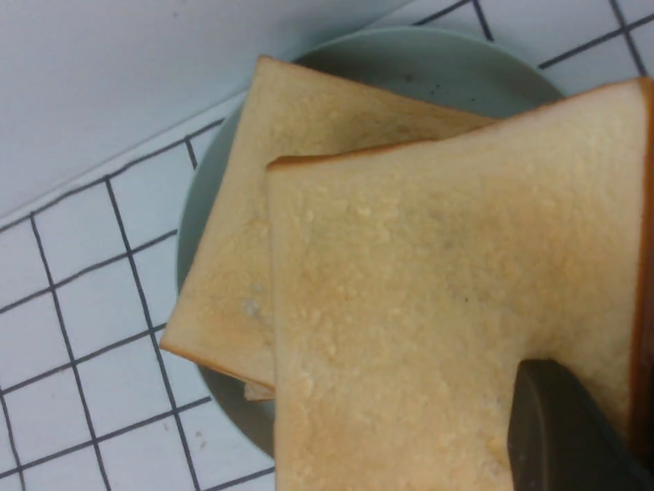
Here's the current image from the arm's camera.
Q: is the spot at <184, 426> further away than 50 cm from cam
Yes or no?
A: no
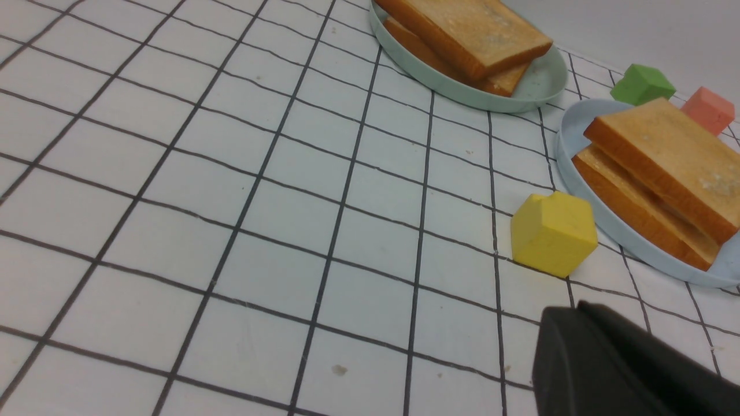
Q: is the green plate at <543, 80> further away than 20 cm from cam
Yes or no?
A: yes
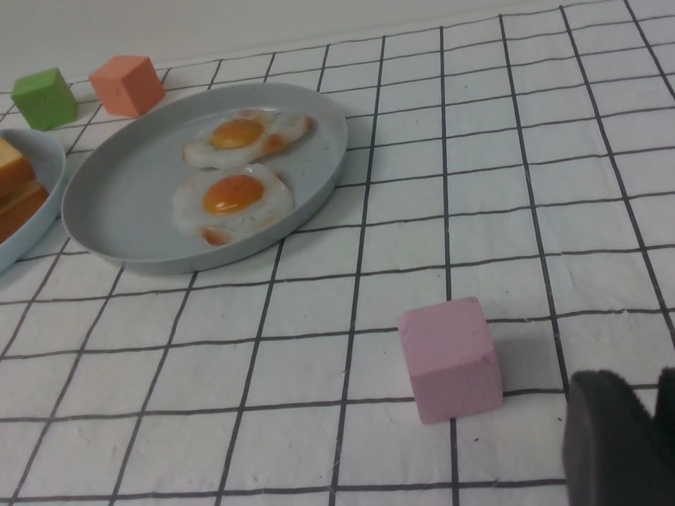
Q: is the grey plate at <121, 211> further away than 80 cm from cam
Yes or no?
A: no
